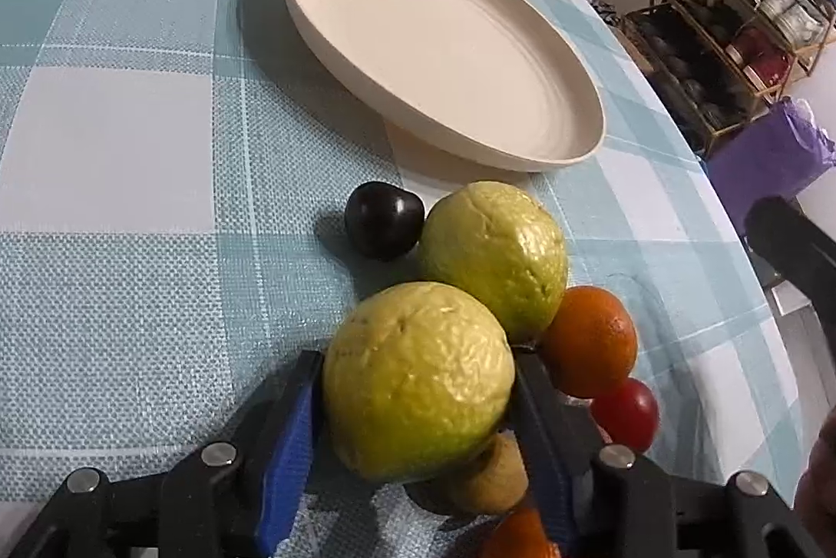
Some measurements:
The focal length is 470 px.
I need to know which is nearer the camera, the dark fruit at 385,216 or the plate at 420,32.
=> the dark fruit
